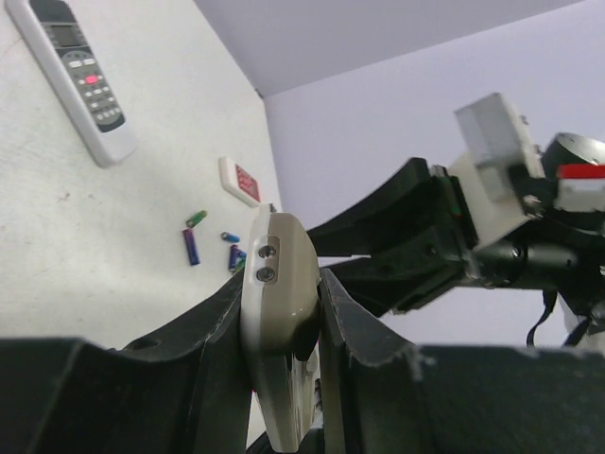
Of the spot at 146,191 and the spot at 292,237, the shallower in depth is the spot at 292,237.
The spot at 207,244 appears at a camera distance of 19.1 in.
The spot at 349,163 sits 35.6 in from the camera.
